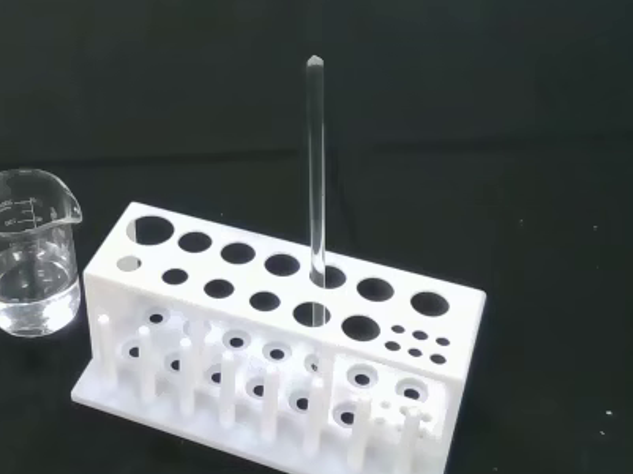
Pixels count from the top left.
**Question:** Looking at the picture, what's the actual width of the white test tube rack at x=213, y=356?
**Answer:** 13.2 cm.

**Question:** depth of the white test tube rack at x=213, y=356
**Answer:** 59.9 cm.

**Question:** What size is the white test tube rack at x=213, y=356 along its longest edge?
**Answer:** 22.6 cm.

